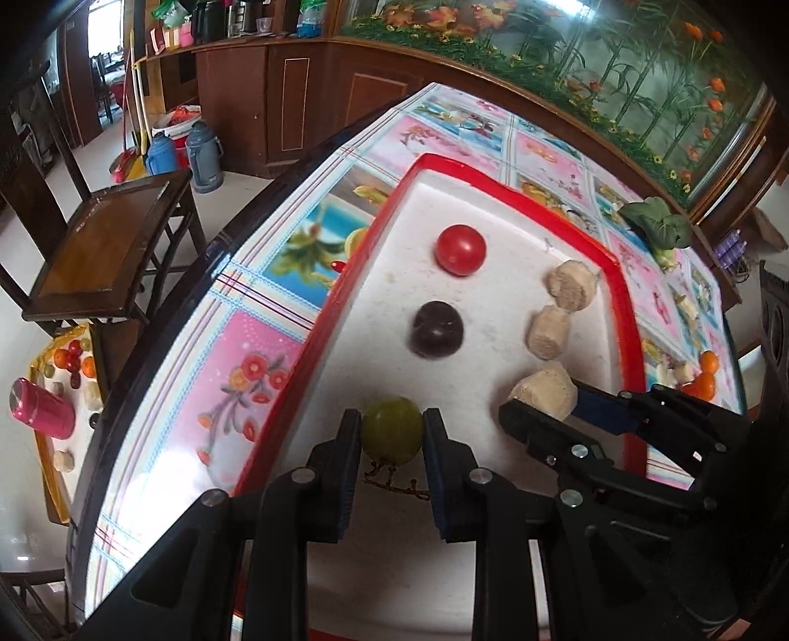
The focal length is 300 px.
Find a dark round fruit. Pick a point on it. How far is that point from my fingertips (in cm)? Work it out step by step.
Where the fingertips would meet: at (389, 418), depth ≈ 13.1 cm
Dark round fruit: at (437, 332), depth ≈ 13.6 cm
Ahead = object depth - fingertip depth = 13.6 - 13.1 = 0.5 cm
Right of the fingertips ≈ 2.2 cm
Down from the fingertips ≈ -3.8 cm
Distance = √(ahead² + right² + down²) = √(0.5² + 2.2² + (-3.8)²) = 4.4 cm
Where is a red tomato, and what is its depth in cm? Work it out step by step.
Position in the image: (461, 250)
Edges: (437, 238), (483, 261)
Apparent span = √((483 - 437)² + (261 - 238)²) = 51 px
Real span ≈ 3.0 cm
Depth = focal length × real span / apparent span = 300 × 3.0 / 51 = 17.6 cm
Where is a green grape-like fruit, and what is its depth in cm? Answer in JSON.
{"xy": [393, 428], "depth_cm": 10.7}
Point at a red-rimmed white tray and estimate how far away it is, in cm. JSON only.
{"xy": [390, 582], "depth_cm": 10.0}
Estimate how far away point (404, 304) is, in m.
0.17
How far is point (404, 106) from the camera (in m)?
0.29
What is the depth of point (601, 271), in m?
0.22
